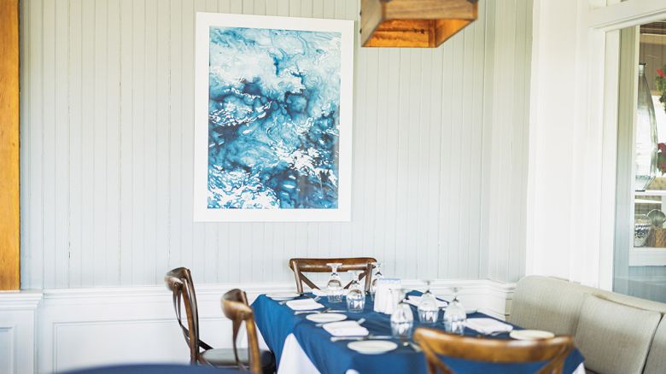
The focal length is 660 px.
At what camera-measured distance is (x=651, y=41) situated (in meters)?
3.60

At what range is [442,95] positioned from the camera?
439cm

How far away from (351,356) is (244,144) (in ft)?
6.54

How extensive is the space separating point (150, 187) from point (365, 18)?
1853mm

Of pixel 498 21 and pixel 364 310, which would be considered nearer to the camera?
pixel 364 310

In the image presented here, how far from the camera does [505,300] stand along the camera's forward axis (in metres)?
4.25

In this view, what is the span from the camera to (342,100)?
4180mm

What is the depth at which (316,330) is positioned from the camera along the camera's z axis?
275 centimetres

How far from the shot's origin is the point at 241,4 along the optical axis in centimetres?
404

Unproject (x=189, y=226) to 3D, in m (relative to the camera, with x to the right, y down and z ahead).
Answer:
(-0.86, 0.24, 4.00)

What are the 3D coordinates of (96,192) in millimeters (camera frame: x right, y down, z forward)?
(-1386, 33, 3893)

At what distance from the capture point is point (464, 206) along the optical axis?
444 centimetres

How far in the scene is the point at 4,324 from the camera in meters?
3.63

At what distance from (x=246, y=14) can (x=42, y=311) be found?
6.91 feet

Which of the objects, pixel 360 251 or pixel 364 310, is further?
pixel 360 251

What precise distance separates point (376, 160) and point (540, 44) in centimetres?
124

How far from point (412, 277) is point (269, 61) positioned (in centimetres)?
167

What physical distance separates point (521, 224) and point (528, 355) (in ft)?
7.38

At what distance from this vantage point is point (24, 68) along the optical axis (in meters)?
3.78

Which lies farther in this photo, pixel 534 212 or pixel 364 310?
pixel 534 212

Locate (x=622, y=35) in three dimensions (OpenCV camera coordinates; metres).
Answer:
(1.67, -0.87, 3.81)
